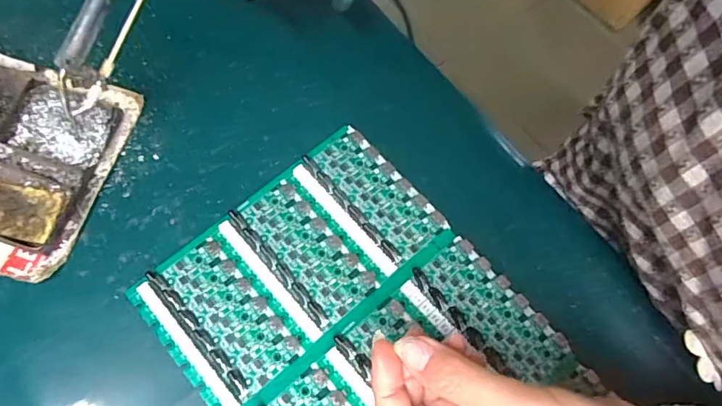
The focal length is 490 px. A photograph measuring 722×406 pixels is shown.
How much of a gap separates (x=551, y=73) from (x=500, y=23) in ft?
0.638

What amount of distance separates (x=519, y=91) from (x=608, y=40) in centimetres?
24.0

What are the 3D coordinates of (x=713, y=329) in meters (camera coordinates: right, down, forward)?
(0.168, 0.061, 0.248)

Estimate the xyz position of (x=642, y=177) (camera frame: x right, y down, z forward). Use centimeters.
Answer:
(13.4, -1.2, 24.8)

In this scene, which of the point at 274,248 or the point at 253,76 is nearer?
the point at 274,248

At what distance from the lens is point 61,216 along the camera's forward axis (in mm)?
304

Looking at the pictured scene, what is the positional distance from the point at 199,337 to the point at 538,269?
0.220m

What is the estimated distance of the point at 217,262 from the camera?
0.308 meters

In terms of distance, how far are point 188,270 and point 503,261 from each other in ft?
0.671

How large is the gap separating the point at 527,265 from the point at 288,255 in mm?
156

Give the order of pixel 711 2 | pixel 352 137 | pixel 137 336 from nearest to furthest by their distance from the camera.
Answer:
1. pixel 711 2
2. pixel 137 336
3. pixel 352 137

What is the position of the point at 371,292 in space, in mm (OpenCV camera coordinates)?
(6, 57, 311)

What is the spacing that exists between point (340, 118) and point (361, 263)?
4.36 inches

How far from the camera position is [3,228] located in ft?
0.956

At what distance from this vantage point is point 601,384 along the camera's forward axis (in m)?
0.300

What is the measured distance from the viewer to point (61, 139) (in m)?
0.319

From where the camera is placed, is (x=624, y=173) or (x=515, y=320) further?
(x=515, y=320)

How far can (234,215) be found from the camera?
1.035ft

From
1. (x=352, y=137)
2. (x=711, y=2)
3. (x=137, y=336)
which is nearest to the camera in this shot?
(x=711, y=2)

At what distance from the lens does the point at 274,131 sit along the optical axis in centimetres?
35.0

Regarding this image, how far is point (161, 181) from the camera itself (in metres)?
0.327

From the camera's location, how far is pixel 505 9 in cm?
133.2

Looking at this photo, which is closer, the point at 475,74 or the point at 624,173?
the point at 624,173
